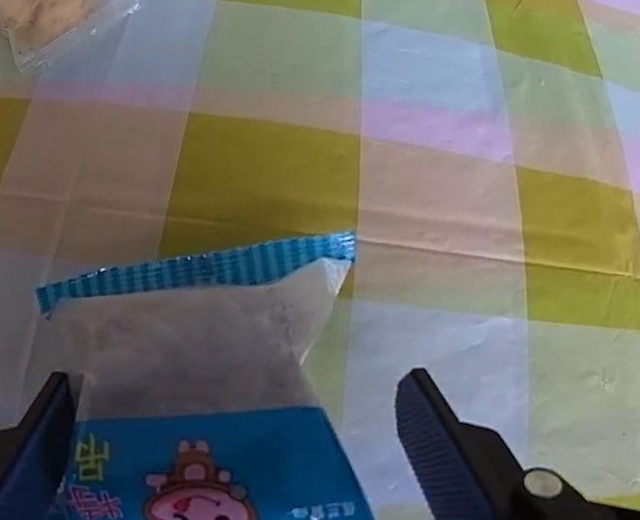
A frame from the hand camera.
Prompt: What is the distance between the camera and pixel (x=300, y=441)? (in mm) Format: JSON
Response: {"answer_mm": 99}

Prompt: Is it more than 89 mm from the camera to pixel (x=577, y=257)? Format: JSON
Response: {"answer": true}

Prompt: i need the depth for pixel (x=597, y=304)
(in mm) Format: JSON
Response: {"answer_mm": 162}

Prompt: Which one is more in the foreground, pixel (x=390, y=238) or pixel (x=345, y=509)? Format: JSON
Response: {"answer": "pixel (x=345, y=509)"}

Prompt: Determine whether pixel (x=9, y=44) is located at a distance greater than 400 mm from the camera. Format: JSON
Response: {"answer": false}

Prompt: Estimate how far from the lens pixel (x=503, y=130) is. (in mm) Format: JSON
Response: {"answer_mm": 181}

Prompt: What is the direct line distance between pixel (x=300, y=441) and pixel (x=503, y=130)? (in mm) Format: JSON
Response: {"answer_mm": 135}

